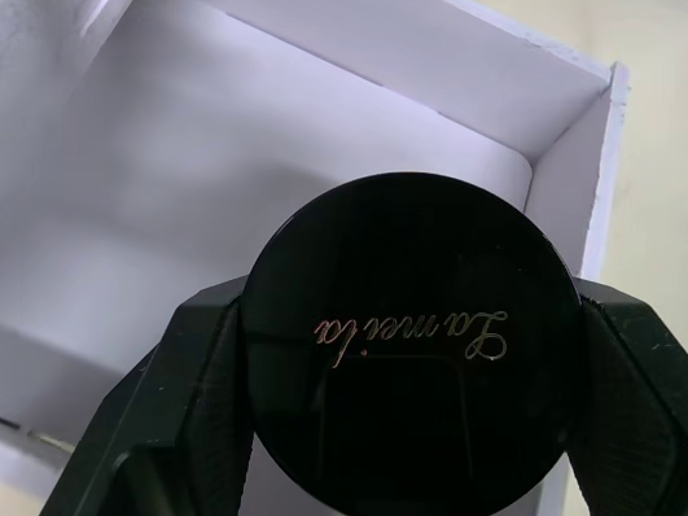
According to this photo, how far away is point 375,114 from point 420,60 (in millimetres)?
22

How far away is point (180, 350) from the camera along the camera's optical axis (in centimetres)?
6.7

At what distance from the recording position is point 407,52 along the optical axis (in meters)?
0.153

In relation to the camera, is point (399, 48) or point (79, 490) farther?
point (399, 48)

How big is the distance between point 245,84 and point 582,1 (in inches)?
6.79

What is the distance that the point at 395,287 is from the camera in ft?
0.247

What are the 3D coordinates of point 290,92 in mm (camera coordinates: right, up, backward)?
(-17, 53, -163)

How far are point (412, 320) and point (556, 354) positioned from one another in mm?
22

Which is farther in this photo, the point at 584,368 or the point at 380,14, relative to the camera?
the point at 380,14

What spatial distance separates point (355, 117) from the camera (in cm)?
16.4

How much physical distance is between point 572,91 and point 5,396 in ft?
0.536

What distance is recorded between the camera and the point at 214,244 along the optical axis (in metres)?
0.144

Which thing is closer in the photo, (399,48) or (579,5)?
(399,48)

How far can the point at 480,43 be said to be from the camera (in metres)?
0.141

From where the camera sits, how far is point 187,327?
0.072m

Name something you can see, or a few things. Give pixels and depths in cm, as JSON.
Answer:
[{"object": "round black compact", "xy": [416, 348], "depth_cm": 7.4}]

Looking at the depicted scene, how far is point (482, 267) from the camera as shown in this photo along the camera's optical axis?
0.249 feet

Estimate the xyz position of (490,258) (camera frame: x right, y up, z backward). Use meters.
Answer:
(0.022, 0.000, -0.076)
